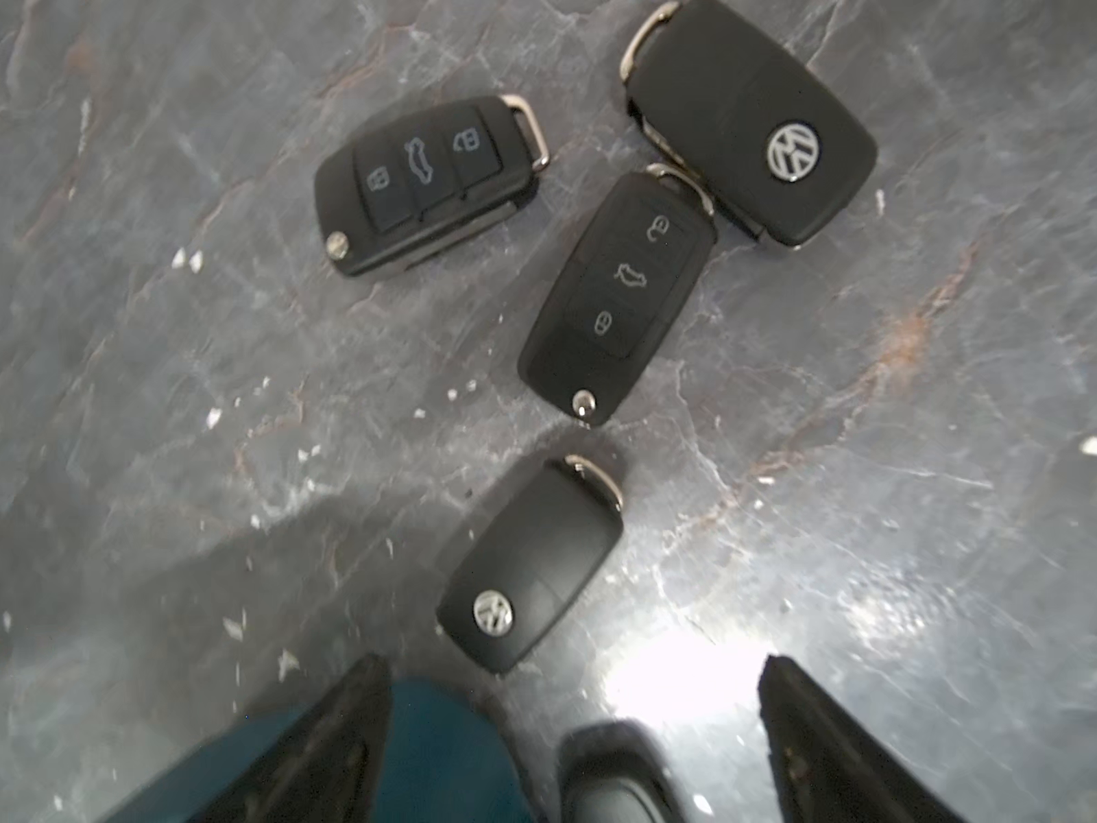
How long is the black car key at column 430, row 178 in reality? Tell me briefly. About 6.8 cm.
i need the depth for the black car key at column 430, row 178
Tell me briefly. About 12.6 cm.
